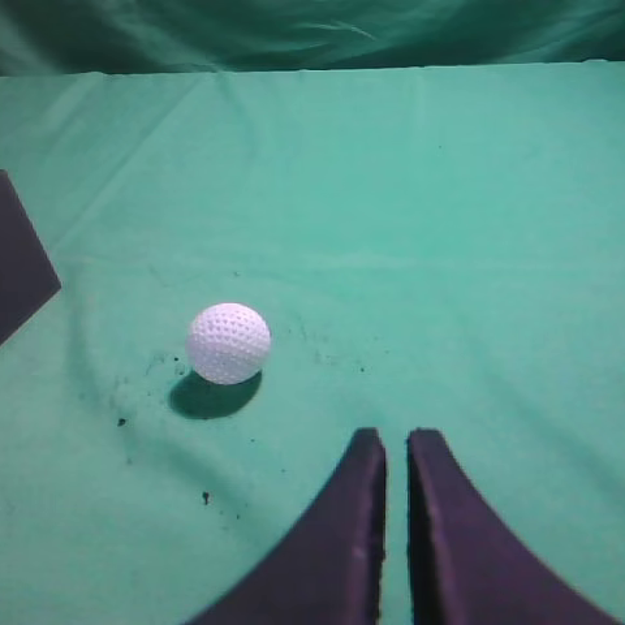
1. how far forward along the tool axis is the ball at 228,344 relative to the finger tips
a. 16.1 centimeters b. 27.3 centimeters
a.
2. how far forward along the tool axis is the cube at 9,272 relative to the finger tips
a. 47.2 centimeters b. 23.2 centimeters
b.
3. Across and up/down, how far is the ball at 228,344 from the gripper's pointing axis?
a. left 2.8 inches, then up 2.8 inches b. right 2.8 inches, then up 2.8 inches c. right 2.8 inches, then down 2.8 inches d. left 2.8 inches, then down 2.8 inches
d.
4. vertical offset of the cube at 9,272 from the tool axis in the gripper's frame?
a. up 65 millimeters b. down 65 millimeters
b.
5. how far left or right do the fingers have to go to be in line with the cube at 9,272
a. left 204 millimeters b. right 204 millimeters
a.
